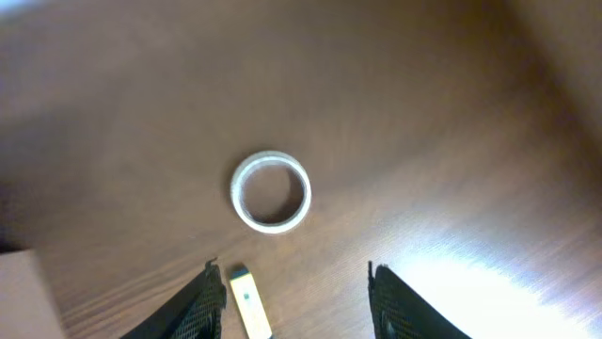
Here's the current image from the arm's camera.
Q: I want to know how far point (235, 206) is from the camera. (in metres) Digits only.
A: 0.348
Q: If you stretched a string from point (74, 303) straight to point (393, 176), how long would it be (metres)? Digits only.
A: 0.409
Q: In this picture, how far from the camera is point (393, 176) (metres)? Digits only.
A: 0.386
